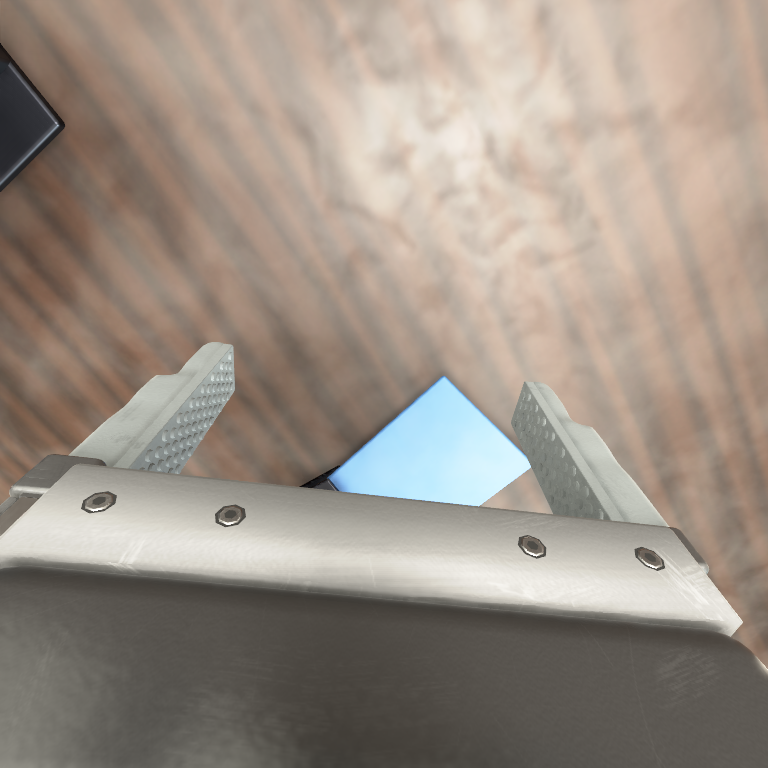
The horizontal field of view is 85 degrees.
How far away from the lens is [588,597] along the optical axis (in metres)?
0.064

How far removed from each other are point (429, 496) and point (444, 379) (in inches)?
3.42

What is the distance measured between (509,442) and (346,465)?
10.8 cm

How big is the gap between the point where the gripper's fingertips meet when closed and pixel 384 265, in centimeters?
9.8

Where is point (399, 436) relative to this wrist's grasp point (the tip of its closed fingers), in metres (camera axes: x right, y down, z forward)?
(0.012, 0.034, 0.108)

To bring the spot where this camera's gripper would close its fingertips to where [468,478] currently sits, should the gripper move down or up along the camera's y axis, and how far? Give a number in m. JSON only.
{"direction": "down", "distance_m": 0.063}

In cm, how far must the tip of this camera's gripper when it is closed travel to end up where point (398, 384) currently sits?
10.0

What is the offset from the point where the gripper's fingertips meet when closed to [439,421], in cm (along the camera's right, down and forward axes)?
(3.8, 2.3, 10.4)

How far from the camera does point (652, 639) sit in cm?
5.8

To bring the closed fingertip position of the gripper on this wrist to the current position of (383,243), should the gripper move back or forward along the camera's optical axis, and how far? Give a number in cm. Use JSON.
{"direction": "forward", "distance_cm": 6.7}

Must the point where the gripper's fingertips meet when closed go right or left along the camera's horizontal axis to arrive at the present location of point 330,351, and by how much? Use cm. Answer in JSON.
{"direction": "left", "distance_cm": 3.0}

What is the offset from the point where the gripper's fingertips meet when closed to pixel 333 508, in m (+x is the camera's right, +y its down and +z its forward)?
(-0.007, 0.021, -0.091)

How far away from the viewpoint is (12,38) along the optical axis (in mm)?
201

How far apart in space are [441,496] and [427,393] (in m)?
0.078

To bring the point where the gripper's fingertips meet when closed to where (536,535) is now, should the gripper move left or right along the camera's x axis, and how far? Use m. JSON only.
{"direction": "right", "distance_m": 0.029}

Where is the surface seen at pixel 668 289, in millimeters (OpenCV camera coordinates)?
(158, -53, 234)

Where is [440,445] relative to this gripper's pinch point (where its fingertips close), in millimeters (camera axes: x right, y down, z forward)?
(39, 40, 110)

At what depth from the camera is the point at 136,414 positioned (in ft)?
0.358

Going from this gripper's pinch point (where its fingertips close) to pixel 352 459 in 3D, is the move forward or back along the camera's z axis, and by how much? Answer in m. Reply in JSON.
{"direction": "forward", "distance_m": 0.115}

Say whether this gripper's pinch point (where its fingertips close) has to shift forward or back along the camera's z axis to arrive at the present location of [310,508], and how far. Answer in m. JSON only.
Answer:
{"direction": "back", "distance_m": 0.092}
